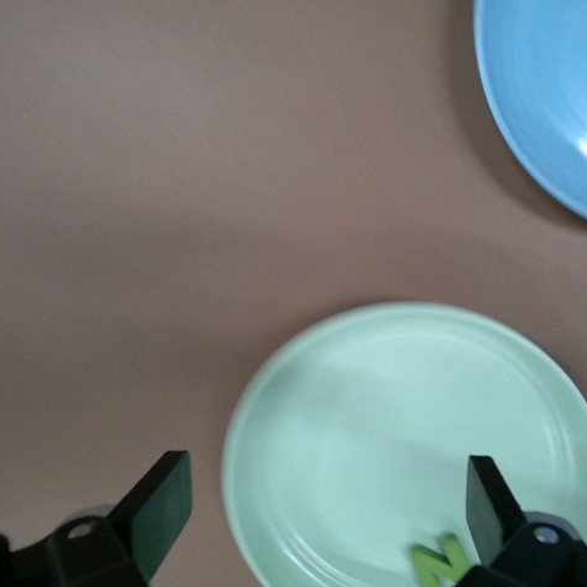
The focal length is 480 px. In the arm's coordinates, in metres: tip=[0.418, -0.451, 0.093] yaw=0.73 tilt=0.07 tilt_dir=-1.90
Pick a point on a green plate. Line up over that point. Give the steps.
Green plate: at (354, 431)
Spot straight below the gripper: (352, 390)
Error right in the image ≈ 0.001 m
Error up in the image ≈ -0.023 m
Image right, in the arm's axes = (cos(yaw), sin(yaw)) = (cos(0.73), sin(0.73)) = (0.745, 0.667)
Image up, in the arm's axes = (-sin(yaw), cos(yaw)) = (-0.667, 0.745)
Move = error right * image right + error up * image up = 0.001 * (0.745, 0.667) + (-0.023) * (-0.667, 0.745) = (0.016, -0.016) m
Goal = tip + move = (0.418, -0.451) + (0.016, -0.016) = (0.434, -0.467) m
Distance to move = sqrt(0.016^2 + (-0.016)^2) = 0.023 m
Lined up before the move (within 0.02 m)? 0.023 >= 0.02, so no
